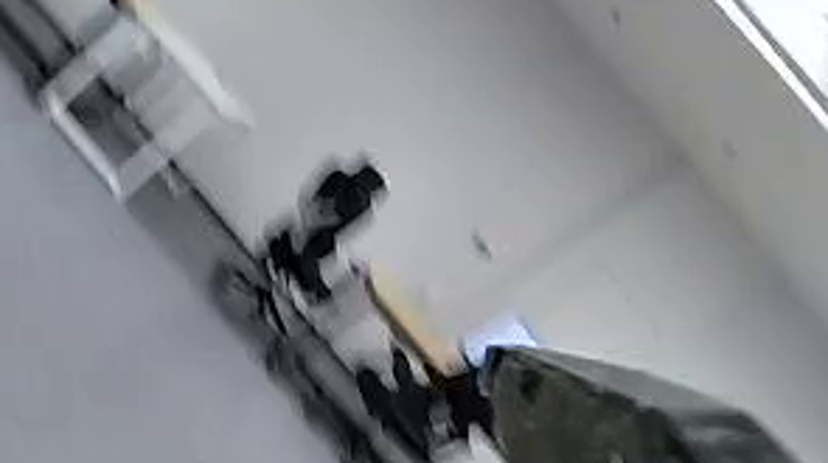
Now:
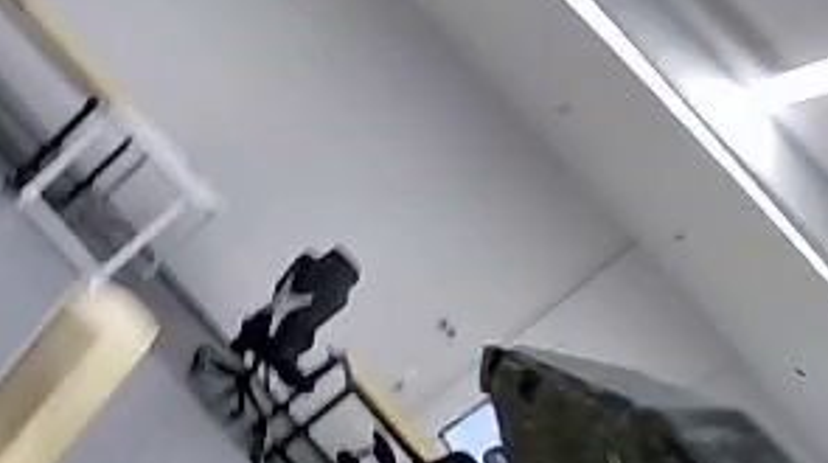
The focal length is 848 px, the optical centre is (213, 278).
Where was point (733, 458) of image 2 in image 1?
on the gripper
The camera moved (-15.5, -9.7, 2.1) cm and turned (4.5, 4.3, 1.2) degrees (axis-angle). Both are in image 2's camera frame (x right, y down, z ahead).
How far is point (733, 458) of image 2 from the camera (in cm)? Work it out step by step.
Same point in image 1: it moves with the camera, so can't triangulate
Depth by eye ≈ 6.4 cm
